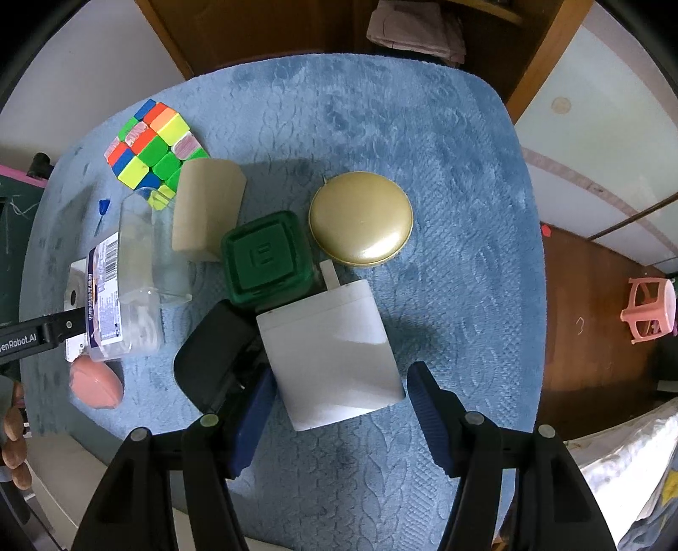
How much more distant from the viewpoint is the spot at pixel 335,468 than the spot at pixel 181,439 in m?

0.063 m

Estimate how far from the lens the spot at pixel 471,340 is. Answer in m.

0.128 m

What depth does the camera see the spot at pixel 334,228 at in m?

0.122 m

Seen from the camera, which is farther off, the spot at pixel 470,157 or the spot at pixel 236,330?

The spot at pixel 470,157

